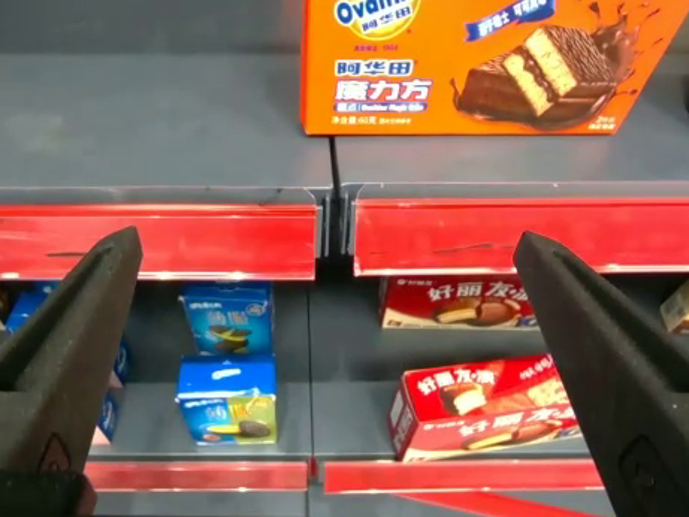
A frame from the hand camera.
The spot at pixel [202, 411] is at a depth of 47.6 centimetres.
Relative to the camera, the spot at pixel [459, 66] sits at a depth of 24.3 centimetres.
The spot at pixel [259, 263] appears at a camera distance of 24.7 centimetres.
Of the spot at pixel [35, 401] and the spot at pixel [492, 139], the one nearer the lens is the spot at pixel [35, 401].
The camera's distance to the spot at pixel [205, 186] comes out to 23.9 centimetres.
Measured from the camera, the spot at pixel [341, 59] is 23.4 centimetres away.
